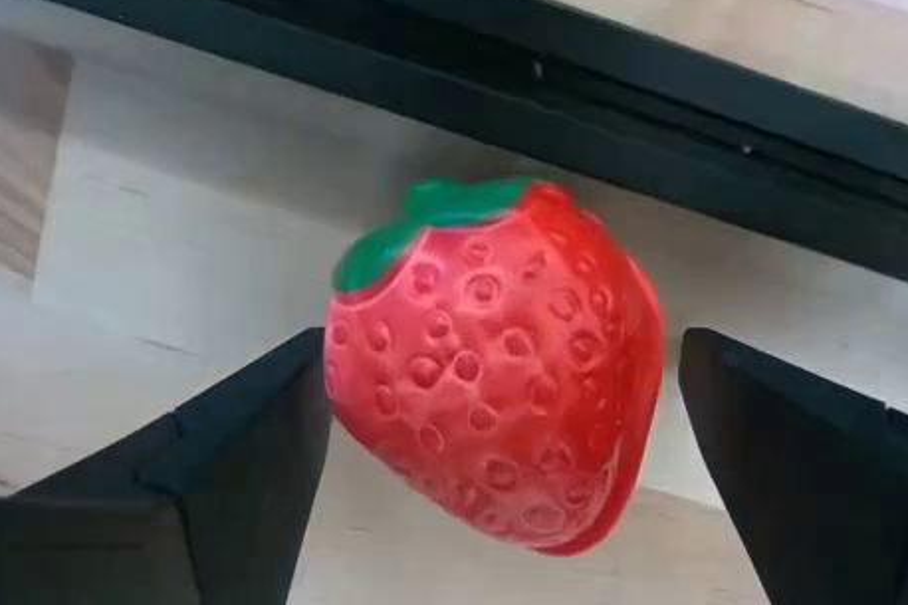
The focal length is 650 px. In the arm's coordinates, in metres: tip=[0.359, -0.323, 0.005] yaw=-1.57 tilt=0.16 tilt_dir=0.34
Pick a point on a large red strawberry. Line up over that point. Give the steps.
Large red strawberry: at (498, 377)
Going straight down, the gripper lands at: (528, 353)
Gap right in the image ≈ -0.005 m
Gap up in the image ≈ 0.011 m (as if seen from straight overhead; perspective puts the point's pixel below the landing spot)
Image right, in the arm's axes = (cos(yaw), sin(yaw)) = (cos(-1.57), sin(-1.57)) = (0.001, -1.000)
Image up, in the arm's axes = (-sin(yaw), cos(yaw)) = (1.000, 0.001)
Move = gap right × image right + gap up × image up = -0.005 × (0.001, -1.000) + 0.011 × (1.000, 0.001) = (0.011, 0.005) m
New position = tip + move = (0.359, -0.323) + (0.011, 0.005) = (0.370, -0.318) m
Length of the move = √(0.011² + 0.005²) = 0.012 m
Lined up before the move (within 0.02 m)? 0.012 < 0.02, so yes
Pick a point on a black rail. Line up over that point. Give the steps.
Black rail: at (667, 110)
Going straight down, the gripper lands at: (528, 353)
Gap right in the image ≈ 0.018 m
Gap up in the image ≈ 0.040 m
Image right, in the arm's axes = (cos(yaw), sin(yaw)) = (cos(-1.57), sin(-1.57)) = (0.001, -1.000)
Image up, in the arm's axes = (-sin(yaw), cos(yaw)) = (1.000, 0.001)
Move = gap right × image right + gap up × image up = 0.018 × (0.001, -1.000) + 0.040 × (1.000, 0.001) = (0.040, -0.018) m
New position = tip + move = (0.359, -0.323) + (0.040, -0.018) = (0.399, -0.341) m
Length of the move = √(0.040² + (-0.018)²) = 0.044 m
Lined up before the move (within 0.02 m)? 0.044 ≥ 0.02, so no
